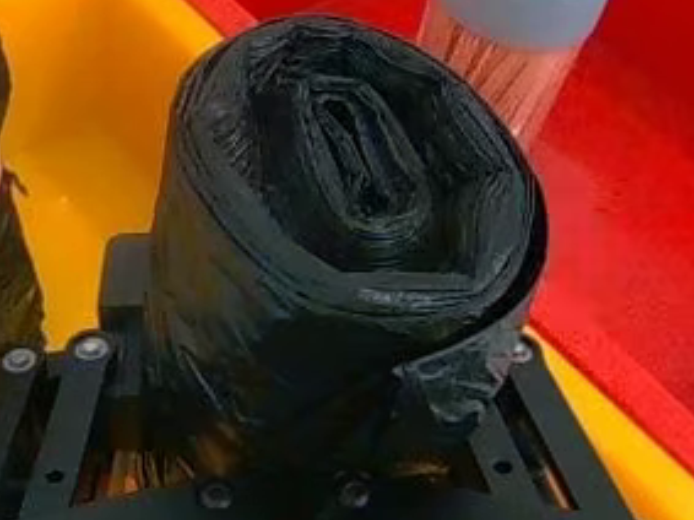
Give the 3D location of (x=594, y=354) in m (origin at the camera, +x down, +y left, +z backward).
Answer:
(0.020, -0.052, -0.215)

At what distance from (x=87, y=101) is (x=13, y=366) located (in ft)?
0.584

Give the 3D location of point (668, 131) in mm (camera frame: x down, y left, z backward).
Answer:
(-48, -117, -367)

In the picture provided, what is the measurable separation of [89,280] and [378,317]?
19.5 cm

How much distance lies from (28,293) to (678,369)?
0.194 metres

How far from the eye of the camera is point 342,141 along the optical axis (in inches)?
4.74

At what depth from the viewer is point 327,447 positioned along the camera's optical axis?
12.1 cm

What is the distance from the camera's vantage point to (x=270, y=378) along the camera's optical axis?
0.369 ft

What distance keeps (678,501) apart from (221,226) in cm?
13.3

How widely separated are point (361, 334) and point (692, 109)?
1.002ft

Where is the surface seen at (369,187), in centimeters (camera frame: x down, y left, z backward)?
(-0.9, -0.3, -11.8)

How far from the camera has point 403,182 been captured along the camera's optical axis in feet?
0.393

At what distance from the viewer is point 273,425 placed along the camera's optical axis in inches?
4.69

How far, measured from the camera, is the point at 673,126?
1.212 feet

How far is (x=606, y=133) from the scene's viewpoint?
1.192 ft

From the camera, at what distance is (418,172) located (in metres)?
0.121

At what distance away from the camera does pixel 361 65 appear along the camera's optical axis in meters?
0.127
